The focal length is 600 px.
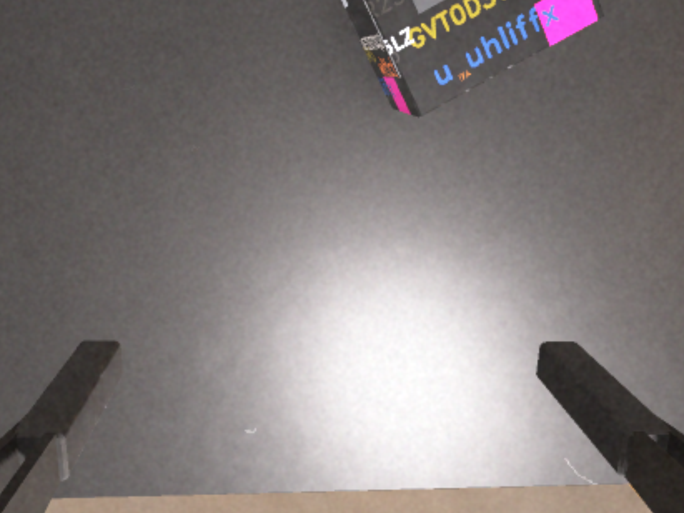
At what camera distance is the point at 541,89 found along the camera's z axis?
0.860 feet

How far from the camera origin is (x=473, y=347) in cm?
29.6

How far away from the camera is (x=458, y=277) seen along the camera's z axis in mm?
284

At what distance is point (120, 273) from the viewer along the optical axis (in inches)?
10.29

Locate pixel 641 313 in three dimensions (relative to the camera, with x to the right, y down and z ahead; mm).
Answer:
(144, 28, 302)

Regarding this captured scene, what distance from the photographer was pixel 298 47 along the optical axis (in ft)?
0.797

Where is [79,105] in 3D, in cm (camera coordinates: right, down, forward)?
(-10.7, -6.1, 23.8)

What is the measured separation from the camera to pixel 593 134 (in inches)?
10.68

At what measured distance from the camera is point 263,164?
0.838 ft

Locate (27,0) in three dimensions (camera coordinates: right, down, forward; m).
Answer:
(-0.121, -0.099, 0.224)

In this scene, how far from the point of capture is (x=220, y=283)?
0.269 metres

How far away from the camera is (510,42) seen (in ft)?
0.683

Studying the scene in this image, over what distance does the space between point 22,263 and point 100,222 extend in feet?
0.129
